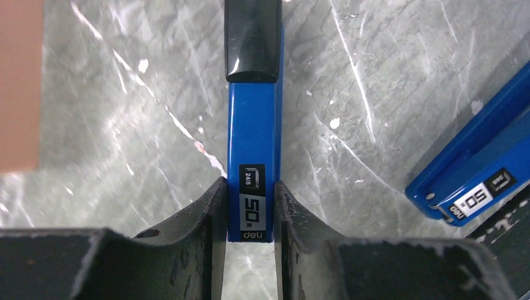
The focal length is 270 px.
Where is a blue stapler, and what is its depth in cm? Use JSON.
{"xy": [477, 171], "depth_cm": 16.2}
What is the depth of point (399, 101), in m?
0.195
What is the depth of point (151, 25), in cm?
18.7
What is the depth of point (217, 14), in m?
0.187
